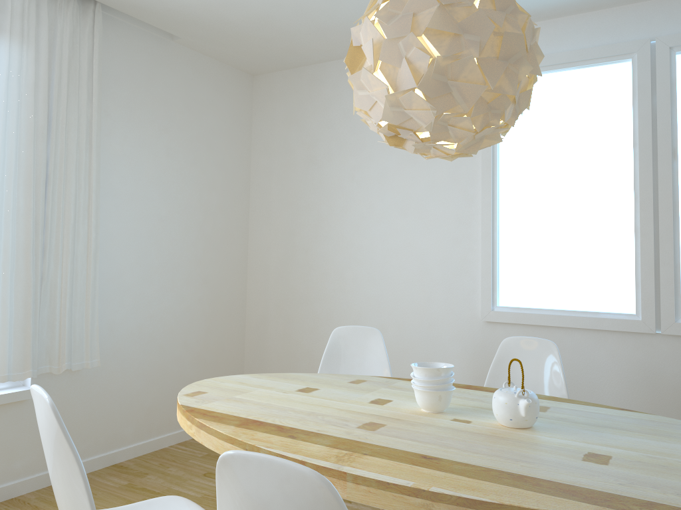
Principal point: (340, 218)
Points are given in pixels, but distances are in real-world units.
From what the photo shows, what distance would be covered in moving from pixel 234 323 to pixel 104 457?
1307 millimetres

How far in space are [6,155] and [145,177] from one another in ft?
3.06

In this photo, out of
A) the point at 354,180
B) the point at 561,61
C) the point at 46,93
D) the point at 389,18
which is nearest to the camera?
the point at 389,18

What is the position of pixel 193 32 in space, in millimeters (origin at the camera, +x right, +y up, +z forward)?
(-955, 1205, 3815)

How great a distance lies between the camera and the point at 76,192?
3.28 m

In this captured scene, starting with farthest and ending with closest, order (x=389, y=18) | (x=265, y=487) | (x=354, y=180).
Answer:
(x=354, y=180), (x=389, y=18), (x=265, y=487)

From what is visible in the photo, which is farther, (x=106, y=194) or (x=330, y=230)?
(x=330, y=230)

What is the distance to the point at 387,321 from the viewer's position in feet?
12.9

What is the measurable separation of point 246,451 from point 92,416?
9.10 feet

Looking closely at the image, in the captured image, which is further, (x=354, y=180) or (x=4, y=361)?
(x=354, y=180)

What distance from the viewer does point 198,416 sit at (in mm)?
1913

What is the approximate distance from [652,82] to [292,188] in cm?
244

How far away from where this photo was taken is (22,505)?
2.92 meters

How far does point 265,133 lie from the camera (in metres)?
4.59

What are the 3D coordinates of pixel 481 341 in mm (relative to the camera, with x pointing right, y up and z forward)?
(859, -753, 3576)

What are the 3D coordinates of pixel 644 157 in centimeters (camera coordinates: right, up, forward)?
(162, 32, 314)

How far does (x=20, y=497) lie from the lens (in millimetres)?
3015

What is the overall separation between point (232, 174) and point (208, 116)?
1.56 feet

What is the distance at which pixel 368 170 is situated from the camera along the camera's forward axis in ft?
13.4

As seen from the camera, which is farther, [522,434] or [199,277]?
[199,277]

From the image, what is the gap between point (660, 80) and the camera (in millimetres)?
3129

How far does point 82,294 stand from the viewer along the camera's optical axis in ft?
10.8

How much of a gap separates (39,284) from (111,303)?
1.83 ft
